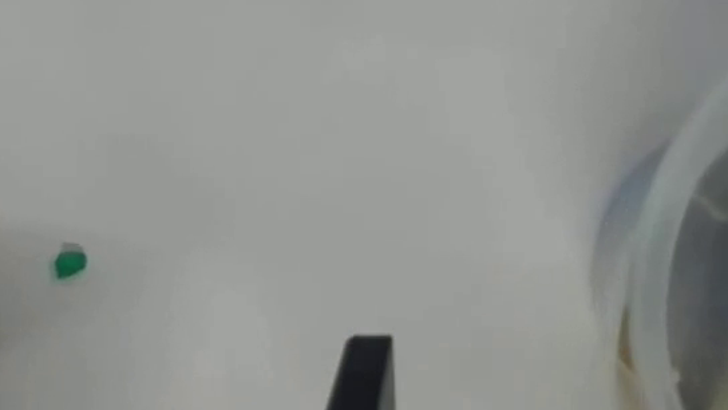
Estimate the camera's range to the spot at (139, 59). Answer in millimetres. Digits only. 248
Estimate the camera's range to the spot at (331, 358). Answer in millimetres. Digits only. 261
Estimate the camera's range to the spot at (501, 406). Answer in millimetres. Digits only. 264
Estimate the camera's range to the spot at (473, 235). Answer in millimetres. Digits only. 255
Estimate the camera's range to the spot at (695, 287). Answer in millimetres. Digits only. 178
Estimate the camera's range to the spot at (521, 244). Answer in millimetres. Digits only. 256
